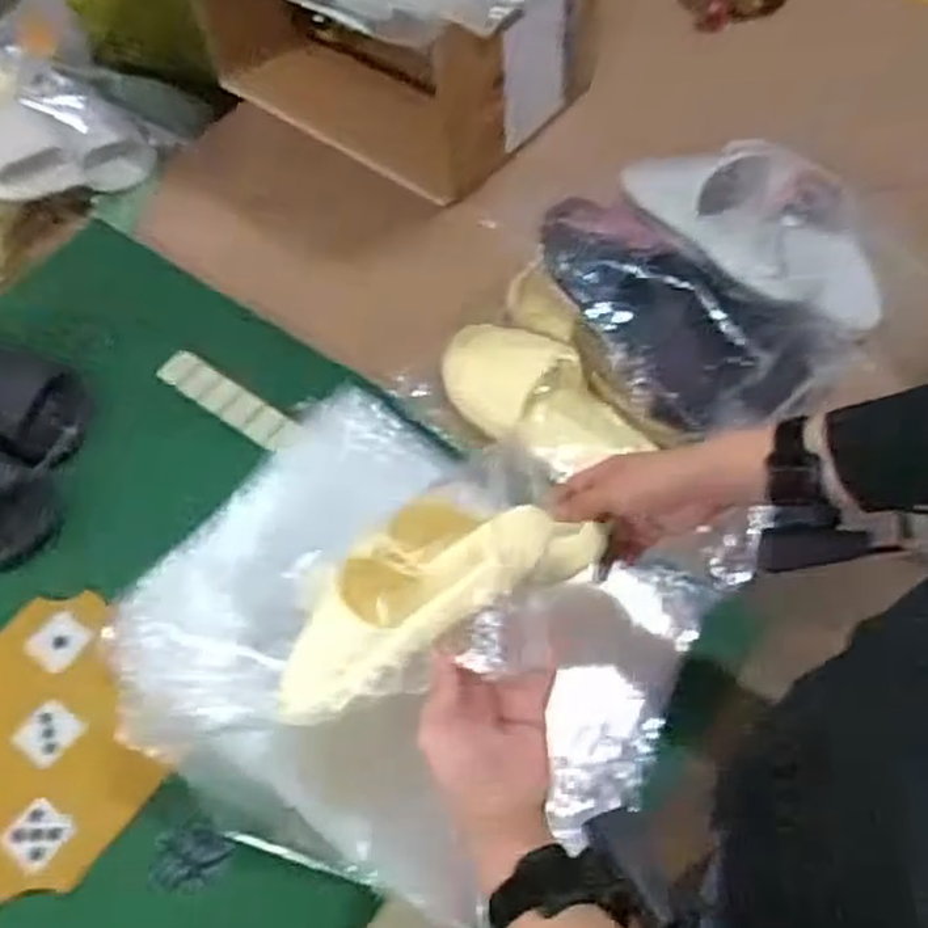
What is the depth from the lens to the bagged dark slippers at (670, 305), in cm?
86.3
